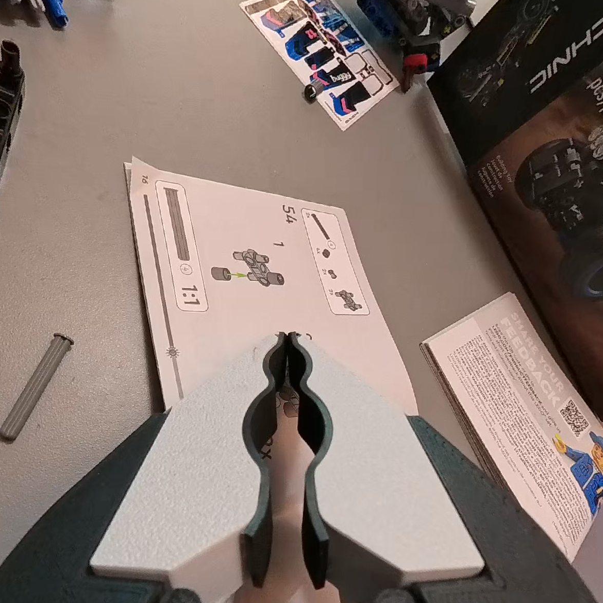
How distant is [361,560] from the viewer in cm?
6.1

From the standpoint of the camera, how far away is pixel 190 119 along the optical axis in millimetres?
188

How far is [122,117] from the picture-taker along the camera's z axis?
16.9cm

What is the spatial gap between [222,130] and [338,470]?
16.5cm

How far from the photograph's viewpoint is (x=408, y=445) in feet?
0.273

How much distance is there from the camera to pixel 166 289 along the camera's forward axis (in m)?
0.145

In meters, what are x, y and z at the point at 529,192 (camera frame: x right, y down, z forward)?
(0.139, -0.063, 0.275)

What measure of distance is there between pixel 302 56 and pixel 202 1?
56 millimetres

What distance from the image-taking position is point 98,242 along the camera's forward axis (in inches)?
5.59

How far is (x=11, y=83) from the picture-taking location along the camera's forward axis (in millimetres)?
144

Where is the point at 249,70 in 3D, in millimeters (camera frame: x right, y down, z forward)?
(-26, -108, 223)

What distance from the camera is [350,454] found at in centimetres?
8.0

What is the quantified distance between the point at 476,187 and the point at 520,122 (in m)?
0.041

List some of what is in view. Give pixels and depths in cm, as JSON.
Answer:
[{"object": "leaflet", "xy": [521, 419], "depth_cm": 22.0}, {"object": "grey axle", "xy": [36, 385], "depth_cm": 11.0}, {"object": "sticker sheet", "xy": [320, 55], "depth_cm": 26.2}, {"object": "open instruction sheet", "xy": [253, 253], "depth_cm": 17.3}]
